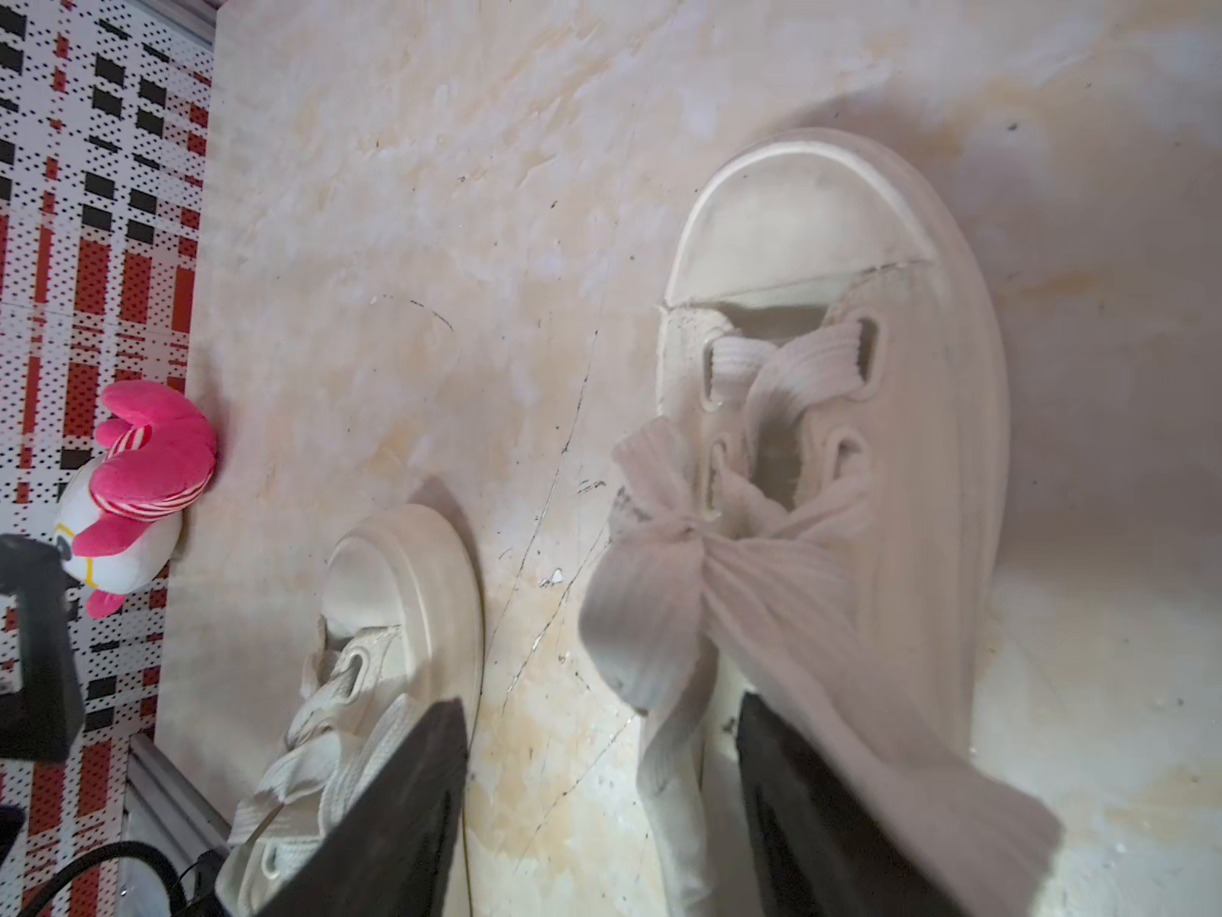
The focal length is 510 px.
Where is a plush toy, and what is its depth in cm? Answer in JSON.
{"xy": [129, 491], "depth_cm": 40.1}
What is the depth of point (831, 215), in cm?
14.1
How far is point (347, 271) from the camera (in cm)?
36.6
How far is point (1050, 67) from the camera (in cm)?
15.2
